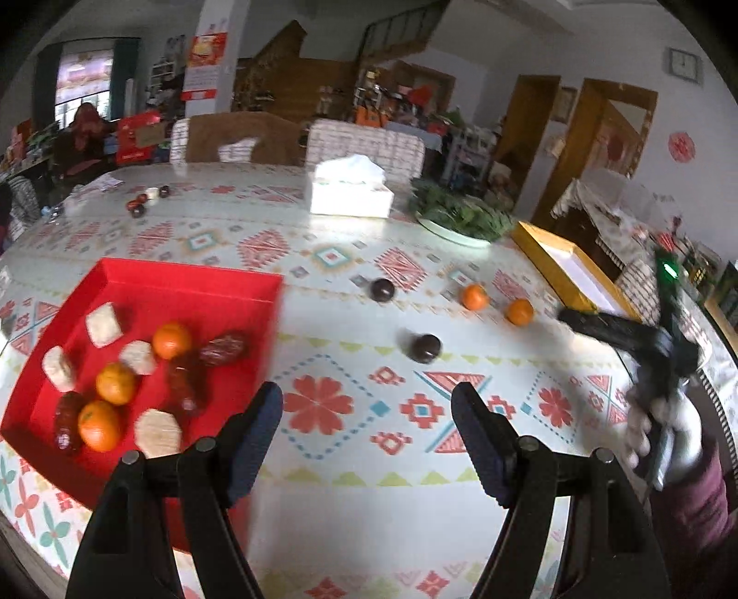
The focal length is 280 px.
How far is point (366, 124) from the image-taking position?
7.065ft

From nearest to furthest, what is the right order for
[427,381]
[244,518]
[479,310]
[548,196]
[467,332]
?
[244,518], [427,381], [467,332], [479,310], [548,196]

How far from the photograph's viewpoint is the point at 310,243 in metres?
0.372

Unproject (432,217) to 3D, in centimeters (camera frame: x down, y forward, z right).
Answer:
(-16.3, 46.6, 11.3)

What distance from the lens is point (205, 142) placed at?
0.713 metres

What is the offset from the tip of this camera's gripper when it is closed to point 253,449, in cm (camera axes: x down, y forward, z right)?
(1.0, -5.2, -3.7)

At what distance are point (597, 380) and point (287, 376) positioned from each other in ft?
1.266

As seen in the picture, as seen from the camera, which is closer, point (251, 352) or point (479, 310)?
point (251, 352)

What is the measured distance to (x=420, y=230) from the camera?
485mm

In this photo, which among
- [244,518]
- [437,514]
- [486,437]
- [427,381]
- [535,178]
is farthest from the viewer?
[535,178]

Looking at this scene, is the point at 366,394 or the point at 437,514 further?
the point at 366,394

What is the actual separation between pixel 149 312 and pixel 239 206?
0.274 m

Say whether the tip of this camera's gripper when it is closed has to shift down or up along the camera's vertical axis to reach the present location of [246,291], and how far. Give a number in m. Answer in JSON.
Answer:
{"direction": "up", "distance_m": 0.053}

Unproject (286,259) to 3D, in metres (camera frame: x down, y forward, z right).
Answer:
(-0.064, 0.334, -0.099)

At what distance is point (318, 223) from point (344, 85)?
12.472 ft

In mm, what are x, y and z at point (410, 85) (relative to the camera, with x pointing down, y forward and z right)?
(-3553, 3387, 675)

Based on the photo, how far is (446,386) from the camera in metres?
0.241

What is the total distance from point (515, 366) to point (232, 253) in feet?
1.177

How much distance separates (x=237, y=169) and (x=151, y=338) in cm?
54.9

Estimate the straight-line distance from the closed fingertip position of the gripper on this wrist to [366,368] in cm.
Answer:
10.9

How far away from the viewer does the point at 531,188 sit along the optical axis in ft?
8.335

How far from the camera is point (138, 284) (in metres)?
0.237

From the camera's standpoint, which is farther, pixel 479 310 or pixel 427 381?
pixel 479 310

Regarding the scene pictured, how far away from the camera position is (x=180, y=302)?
0.782 feet

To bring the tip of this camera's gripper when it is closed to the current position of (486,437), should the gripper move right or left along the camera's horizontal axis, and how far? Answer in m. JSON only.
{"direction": "right", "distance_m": 0.037}

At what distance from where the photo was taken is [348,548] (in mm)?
128

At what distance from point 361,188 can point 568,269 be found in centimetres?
50.9
